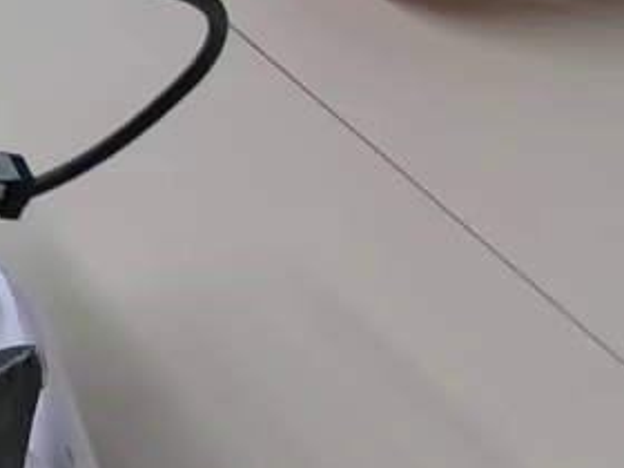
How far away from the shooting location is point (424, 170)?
39.6 centimetres

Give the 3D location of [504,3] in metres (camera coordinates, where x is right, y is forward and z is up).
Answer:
(0.107, 0.499, 0.129)

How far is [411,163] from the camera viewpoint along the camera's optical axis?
400mm

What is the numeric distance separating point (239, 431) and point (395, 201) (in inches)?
5.26

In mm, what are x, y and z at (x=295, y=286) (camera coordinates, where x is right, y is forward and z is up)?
(-7, 344, -21)

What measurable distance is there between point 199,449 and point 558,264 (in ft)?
0.53

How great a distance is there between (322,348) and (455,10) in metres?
0.26

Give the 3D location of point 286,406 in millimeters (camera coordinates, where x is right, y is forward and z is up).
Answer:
(-9, 302, -61)

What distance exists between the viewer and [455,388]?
307 millimetres

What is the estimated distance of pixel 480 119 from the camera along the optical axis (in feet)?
1.39

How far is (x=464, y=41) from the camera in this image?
47.2cm

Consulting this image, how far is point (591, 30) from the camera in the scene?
0.48m

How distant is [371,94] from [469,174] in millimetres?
75

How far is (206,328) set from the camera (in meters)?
0.33

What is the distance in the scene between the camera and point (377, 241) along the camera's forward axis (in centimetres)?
36.2

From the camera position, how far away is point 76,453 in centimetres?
12.2

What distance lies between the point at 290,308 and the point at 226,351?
0.03 meters

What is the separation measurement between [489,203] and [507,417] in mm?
112
